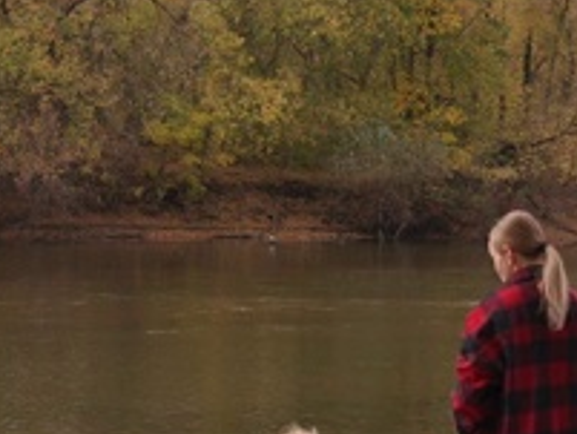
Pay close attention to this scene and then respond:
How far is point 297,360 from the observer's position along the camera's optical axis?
19.2 m

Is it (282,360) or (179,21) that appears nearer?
(282,360)

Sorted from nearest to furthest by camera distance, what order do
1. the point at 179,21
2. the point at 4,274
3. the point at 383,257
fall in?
the point at 4,274 → the point at 383,257 → the point at 179,21

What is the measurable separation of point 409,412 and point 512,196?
2736cm

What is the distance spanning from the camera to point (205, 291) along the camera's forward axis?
2660 cm

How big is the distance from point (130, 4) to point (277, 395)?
81.8 ft

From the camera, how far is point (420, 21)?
4477cm

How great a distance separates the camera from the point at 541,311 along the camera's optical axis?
21.9 feet

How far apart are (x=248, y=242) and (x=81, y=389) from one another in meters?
20.8

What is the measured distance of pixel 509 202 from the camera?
4236 cm

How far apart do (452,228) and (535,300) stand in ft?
113

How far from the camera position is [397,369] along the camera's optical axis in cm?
1856

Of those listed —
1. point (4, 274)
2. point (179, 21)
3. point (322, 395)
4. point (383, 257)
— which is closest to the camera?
point (322, 395)

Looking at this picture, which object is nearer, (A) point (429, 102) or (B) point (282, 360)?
(B) point (282, 360)

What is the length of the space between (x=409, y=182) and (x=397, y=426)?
25.6 m

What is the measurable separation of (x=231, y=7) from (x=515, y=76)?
30.6 feet

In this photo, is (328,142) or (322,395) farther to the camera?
(328,142)

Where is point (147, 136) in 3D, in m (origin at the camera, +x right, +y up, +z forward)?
(-3.22, 1.84, 40.21)

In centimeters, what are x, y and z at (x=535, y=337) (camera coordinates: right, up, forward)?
(97, -47, 668)

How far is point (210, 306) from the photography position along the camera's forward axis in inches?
965

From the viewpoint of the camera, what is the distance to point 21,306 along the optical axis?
2429 centimetres

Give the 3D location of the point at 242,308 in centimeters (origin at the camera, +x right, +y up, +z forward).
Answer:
(-64, -128, 2412)

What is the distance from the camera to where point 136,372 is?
60.5 ft
